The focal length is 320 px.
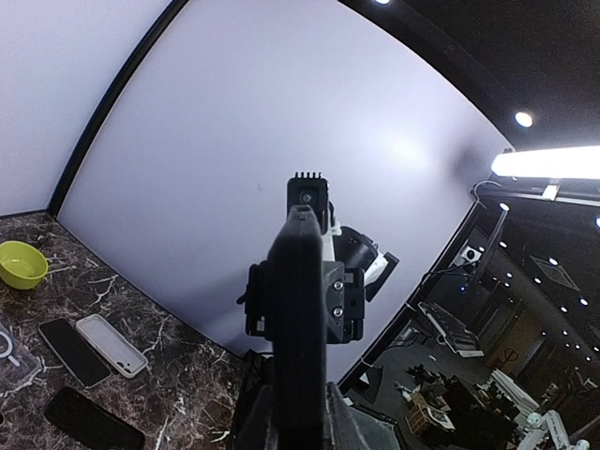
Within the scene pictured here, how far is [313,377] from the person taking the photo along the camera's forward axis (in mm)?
71

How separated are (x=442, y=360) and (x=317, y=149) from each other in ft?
17.230

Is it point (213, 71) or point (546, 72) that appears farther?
point (546, 72)

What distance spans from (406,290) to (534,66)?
2107mm

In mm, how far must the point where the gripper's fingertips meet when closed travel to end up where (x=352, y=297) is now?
186

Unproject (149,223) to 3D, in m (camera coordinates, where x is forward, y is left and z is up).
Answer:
(0.808, 0.383, 0.008)

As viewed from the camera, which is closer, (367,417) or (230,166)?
(230,166)

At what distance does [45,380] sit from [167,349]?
30.3 cm

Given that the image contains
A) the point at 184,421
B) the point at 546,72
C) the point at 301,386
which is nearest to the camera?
the point at 301,386

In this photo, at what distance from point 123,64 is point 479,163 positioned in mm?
1027

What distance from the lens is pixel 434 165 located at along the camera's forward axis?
0.781 metres

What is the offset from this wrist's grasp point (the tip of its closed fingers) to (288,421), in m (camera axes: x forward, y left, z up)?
(-0.024, 0.003, 0.006)

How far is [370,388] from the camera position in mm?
2897

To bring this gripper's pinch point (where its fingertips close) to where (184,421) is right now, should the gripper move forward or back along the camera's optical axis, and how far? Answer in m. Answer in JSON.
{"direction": "forward", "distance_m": 0.385}

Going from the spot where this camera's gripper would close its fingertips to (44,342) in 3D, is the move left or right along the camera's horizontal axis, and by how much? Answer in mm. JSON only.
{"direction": "left", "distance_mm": 421}

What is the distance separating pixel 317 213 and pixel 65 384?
46.7cm

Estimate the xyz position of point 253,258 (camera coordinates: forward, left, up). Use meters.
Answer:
(0.816, 0.099, -0.081)

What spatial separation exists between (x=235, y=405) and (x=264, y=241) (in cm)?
40.2

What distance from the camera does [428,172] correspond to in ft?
2.573

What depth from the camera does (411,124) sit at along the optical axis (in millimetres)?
767

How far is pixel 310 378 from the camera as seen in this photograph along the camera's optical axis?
0.232 ft

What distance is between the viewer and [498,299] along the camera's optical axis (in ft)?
16.137

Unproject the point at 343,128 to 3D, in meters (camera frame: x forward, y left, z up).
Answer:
(0.773, -0.128, 0.243)

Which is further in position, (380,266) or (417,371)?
(417,371)

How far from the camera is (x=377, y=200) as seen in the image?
0.796m

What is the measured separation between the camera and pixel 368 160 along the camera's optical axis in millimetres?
782

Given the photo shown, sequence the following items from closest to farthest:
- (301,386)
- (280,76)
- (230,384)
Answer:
1. (301,386)
2. (230,384)
3. (280,76)
